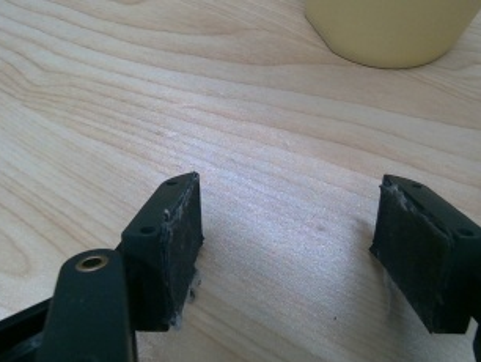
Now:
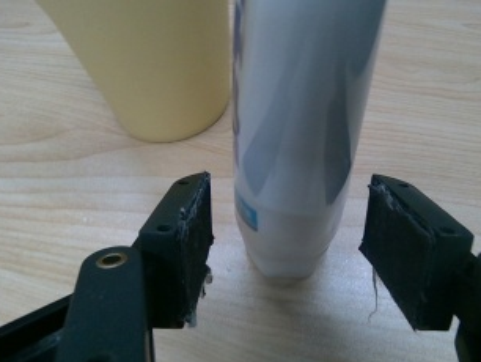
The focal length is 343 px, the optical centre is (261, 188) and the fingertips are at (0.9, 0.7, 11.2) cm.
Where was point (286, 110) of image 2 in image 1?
out of view
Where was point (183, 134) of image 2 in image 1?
[401, 62]
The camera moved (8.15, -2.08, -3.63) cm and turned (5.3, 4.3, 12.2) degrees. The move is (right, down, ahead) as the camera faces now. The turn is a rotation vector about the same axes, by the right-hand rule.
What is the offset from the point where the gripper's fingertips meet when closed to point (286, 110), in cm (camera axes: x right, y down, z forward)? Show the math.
In image 1: out of view, so can't triangulate
Depth by eye ≈ 8.3 cm
Right of the camera = (x − centre x) × depth ÷ focal length = (286 − 261) × 8.3 ÷ 343 = 0.6 cm
Down from the camera = (y − centre y) × depth ÷ focal length = (110 − 188) × 8.3 ÷ 343 = -1.9 cm
Offset = (right, down, depth) − fingertips = (0.6, -1.9, 8.3) − (0.9, 0.7, 11.2) = (-0.3, -2.6, -2.9) cm
Would the fingertips close on that exact spot? no
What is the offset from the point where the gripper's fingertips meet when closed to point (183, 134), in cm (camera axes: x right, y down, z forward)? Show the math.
In image 1: (401, 62)
Lens distortion: small
With the camera's turn undone = (401, 62) rotated by (-5.3, -4.3, -12.2) degrees = (344, 77)
Disparity in x = 344 − 183 = 161 px
Pixels from centre = 344 − 261 = 83 px
Depth = (focal length × move right − pixels from centre × move ahead) ÷ disparity = (343 × 8.15 − 83 × (-3.63)) ÷ 161 = (2795.45 − (-301.29)) ÷ 161 = 3096.74 ÷ 161 = 19.2 cm
Right of the camera = (x − centre x) × depth ÷ focal length = (183 − 261) × 19.2 ÷ 343 = -4.4 cm
Down from the camera = (y − centre y) × depth ÷ focal length = (134 − 188) × 19.2 ÷ 343 = -3.0 cm
Offset = (right, down, depth) − fingertips = (-4.4, -3.0, 19.2) − (0.9, 0.7, 11.2) = (-5.3, -3.7, 8.0) cm
Would the fingertips close on that exact spot? no
